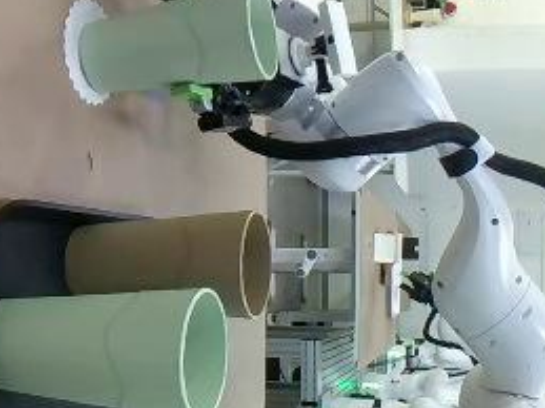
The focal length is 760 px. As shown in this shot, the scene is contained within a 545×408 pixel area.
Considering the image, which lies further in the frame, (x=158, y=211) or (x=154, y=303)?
(x=158, y=211)

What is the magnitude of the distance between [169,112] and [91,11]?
0.597ft

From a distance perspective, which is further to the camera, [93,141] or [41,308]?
[93,141]

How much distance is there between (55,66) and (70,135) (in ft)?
0.20

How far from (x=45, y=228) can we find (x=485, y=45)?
3.88m

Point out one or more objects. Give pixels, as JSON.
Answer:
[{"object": "lace coaster", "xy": [76, 53]}]

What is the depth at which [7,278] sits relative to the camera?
520 millimetres

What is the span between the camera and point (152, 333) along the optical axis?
42.7 cm

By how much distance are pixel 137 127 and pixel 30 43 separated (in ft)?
0.64

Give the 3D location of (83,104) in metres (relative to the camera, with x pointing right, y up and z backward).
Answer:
(-0.156, 0.085, -0.621)

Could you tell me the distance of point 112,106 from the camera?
66.8 cm

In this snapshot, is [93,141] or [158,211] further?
[158,211]

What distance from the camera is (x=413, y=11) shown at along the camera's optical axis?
13.784ft

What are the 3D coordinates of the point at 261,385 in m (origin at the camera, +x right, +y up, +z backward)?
(-0.016, -0.286, -1.179)

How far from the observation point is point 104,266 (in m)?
0.58

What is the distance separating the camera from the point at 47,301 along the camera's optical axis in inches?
18.92

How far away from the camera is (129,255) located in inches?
22.77

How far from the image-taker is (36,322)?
460 millimetres
